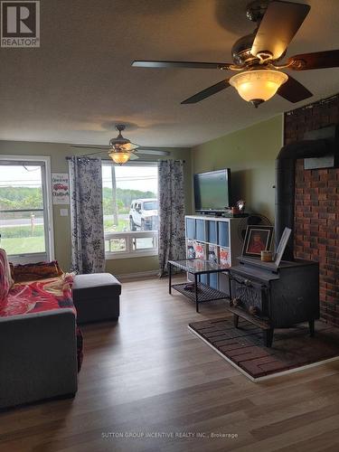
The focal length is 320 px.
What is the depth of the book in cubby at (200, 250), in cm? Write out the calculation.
Edge pixels: (198, 240), (198, 258)
Real size ≈ 27.9 cm
Apparent size = 258 − 240 = 18 px
Distance from the camera = focal length × real size ÷ apparent size = 320 × 27.9 ÷ 18 = 496.0 cm
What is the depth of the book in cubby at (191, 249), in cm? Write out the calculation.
Edge pixels: (190, 240), (191, 258)
Real size ≈ 30.7 cm
Apparent size = √((191 − 190)² + (258 − 240)²) = 18 px
Distance from the camera = focal length × real size ÷ apparent size = 320 × 30.7 ÷ 18 = 545.8 cm
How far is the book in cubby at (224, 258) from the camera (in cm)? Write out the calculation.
Edge pixels: (224, 247), (225, 266)
Real size ≈ 25.6 cm
Apparent size = √((225 − 224)² + (266 − 247)²) = 19 px
Distance from the camera = focal length × real size ÷ apparent size = 320 × 25.6 ÷ 19 = 431.2 cm
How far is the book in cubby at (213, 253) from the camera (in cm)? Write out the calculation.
Edge pixels: (212, 244), (213, 263)
Real size ≈ 27.8 cm
Apparent size = √((213 − 212)² + (263 − 244)²) = 19 px
Distance from the camera = focal length × real size ÷ apparent size = 320 × 27.8 ÷ 19 = 468.2 cm
